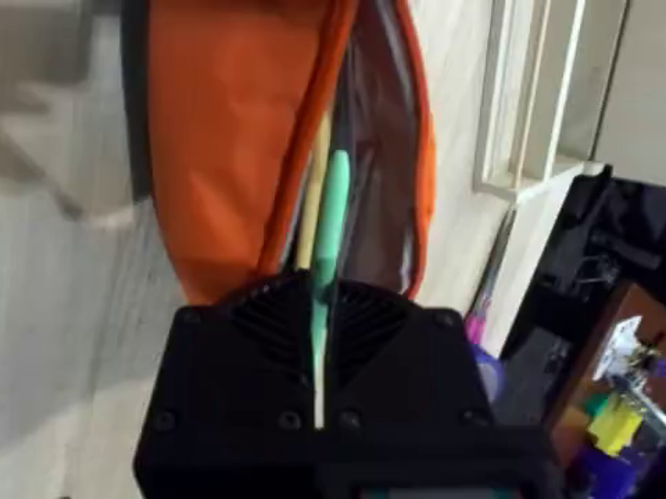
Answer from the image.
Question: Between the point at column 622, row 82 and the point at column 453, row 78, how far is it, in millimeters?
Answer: Roughly 154 millimeters

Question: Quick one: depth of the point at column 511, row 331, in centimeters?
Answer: Roughly 272.7 centimeters

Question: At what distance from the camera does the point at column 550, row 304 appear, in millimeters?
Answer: Roughly 1355 millimeters

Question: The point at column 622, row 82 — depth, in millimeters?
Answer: Roughly 407 millimeters

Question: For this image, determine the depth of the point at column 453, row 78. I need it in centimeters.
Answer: Roughly 35.5 centimeters

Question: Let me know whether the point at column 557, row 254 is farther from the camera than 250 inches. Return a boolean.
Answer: False

